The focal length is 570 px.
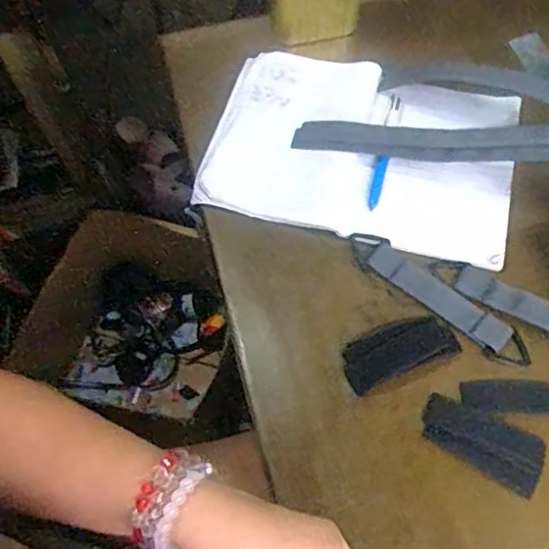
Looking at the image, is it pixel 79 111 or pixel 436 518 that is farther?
pixel 79 111

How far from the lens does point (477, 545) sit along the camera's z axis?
403mm

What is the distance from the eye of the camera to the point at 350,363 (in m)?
0.471

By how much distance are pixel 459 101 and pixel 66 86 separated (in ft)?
2.117

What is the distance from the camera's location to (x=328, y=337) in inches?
18.97

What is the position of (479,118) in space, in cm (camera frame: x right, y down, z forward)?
(21.4, -16.3, 59.7)

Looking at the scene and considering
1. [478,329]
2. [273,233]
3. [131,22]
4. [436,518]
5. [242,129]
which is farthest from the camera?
[131,22]

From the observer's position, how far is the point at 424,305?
49.5 centimetres

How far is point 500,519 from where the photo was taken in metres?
0.411

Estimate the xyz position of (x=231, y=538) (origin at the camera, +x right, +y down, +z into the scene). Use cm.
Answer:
(-2.3, 14.2, 30.8)

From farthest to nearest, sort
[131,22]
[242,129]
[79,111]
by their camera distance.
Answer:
[79,111] → [131,22] → [242,129]

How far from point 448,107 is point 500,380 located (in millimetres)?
297

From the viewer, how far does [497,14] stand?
2.742ft

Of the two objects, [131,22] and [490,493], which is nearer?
[490,493]

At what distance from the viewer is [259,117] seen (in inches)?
23.94

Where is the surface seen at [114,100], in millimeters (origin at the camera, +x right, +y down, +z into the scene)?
(-282, -306, 1009)

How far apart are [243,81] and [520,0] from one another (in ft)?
1.526

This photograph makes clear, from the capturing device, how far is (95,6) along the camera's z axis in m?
0.745

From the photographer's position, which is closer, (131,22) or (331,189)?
(331,189)

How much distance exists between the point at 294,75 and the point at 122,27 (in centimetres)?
32.1

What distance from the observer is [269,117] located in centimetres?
60.5

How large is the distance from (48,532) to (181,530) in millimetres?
107

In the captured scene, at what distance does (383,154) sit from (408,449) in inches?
11.06
